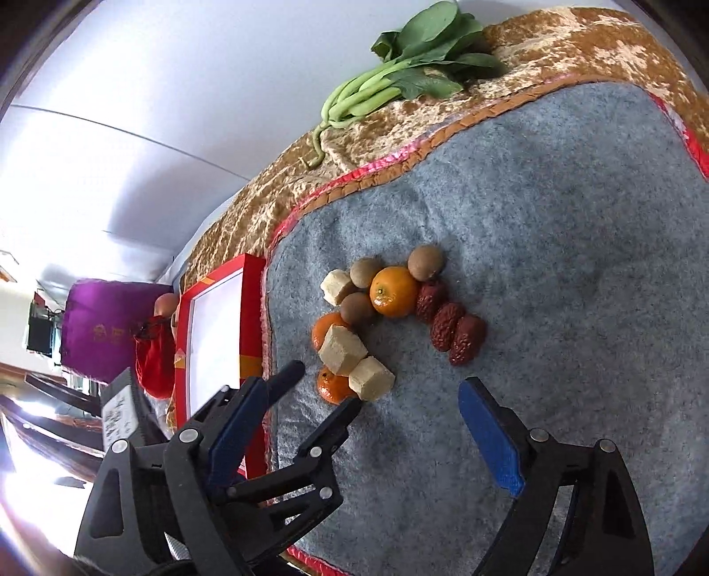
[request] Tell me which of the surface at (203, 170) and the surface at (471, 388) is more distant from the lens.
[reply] the surface at (203, 170)
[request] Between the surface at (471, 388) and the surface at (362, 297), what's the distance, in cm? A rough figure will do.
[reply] 11 centimetres
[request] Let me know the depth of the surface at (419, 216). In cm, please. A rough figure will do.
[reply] 17 centimetres
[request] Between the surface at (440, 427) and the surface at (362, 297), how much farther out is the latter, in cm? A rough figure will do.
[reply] 5 centimetres
